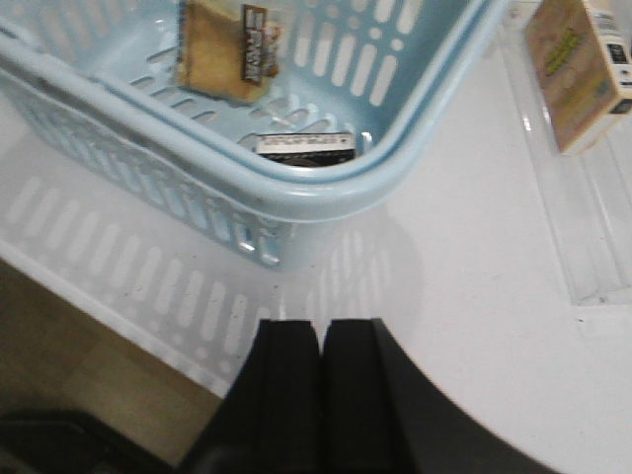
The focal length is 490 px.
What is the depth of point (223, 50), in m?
0.389
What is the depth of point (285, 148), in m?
0.351
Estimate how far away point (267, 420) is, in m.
0.078
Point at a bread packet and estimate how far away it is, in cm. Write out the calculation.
Pixel: (229, 44)
Edge pixels: (178, 46), (278, 52)
Apparent span = √((278 − 178)² + (52 − 46)²) = 100 px
Actual span ≈ 8.2 cm
Distance = focal length × actual span / apparent span = 490 × 8.2 / 100 = 40.2 cm
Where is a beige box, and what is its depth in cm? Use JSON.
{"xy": [578, 48], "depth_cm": 41.9}
